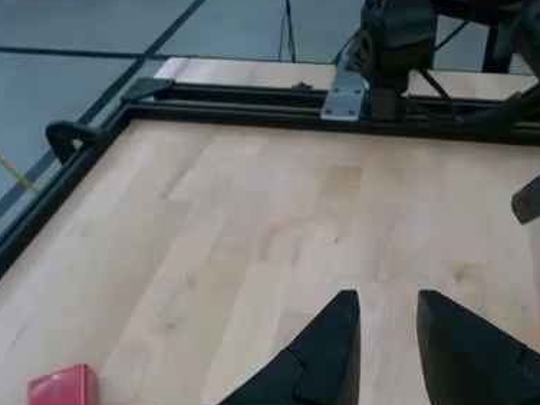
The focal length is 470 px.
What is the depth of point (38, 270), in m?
0.48
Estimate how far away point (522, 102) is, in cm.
56.6
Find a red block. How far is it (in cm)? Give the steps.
Position in the image: (61, 391)
Opposite edges: (28, 387), (96, 387)
Apparent size = 96 - 28 = 68 px
Physical size ≈ 5.2 cm
Distance = focal length × physical size / apparent size = 470 × 5.2 / 68 = 35.9 cm
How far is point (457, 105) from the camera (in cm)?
62.1
